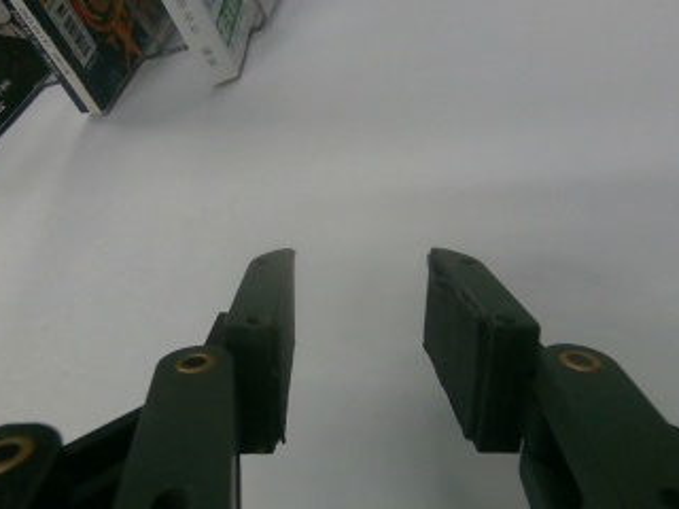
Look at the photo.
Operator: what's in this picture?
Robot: a dark robot gripper is over a plain white surface, with a few books or booklets partly visible in the top left corner.
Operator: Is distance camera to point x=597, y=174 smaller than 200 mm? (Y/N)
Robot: Y
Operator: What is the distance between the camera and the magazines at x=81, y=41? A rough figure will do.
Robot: Approximately 252 mm.
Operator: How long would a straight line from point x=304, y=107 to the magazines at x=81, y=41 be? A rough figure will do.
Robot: Roughly 145 mm.
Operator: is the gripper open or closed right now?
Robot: it's open
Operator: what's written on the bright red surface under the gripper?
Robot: the surface is white, with no writing on it
